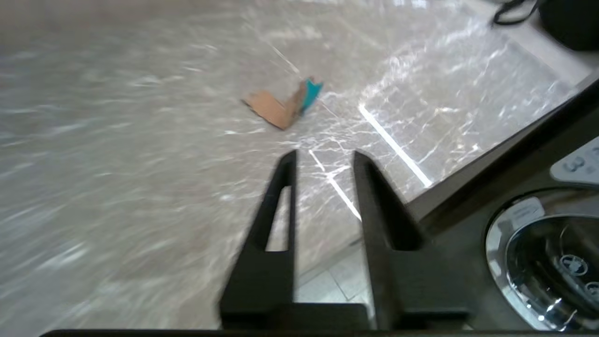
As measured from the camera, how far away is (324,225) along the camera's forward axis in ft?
1.233

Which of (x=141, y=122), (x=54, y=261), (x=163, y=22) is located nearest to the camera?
(x=54, y=261)

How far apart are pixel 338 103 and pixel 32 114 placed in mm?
428

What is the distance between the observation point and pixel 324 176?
1.358ft

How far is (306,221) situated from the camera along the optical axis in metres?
0.375

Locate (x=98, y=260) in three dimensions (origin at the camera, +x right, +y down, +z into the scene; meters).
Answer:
(-0.209, 0.091, 0.314)

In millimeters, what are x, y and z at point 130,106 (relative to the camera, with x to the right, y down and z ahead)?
(-238, -94, 429)

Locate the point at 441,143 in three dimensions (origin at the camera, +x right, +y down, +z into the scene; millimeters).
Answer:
(225, -46, 477)

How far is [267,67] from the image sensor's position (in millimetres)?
516

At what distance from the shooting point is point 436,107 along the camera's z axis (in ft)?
1.711

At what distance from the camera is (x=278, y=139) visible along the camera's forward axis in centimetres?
43.6

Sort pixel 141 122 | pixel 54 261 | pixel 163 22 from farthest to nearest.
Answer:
1. pixel 163 22
2. pixel 141 122
3. pixel 54 261

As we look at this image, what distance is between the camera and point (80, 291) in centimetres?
29.6

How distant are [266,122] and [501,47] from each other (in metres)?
0.572

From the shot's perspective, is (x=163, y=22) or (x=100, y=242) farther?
(x=163, y=22)

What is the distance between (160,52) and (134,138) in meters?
0.180

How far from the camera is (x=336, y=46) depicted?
57.6 cm

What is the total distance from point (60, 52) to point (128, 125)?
0.190 metres

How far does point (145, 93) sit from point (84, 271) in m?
0.258

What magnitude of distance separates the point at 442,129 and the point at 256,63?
0.330 metres

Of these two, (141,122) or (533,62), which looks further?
(533,62)

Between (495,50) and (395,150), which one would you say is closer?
(395,150)

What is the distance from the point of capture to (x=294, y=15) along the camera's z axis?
612 mm
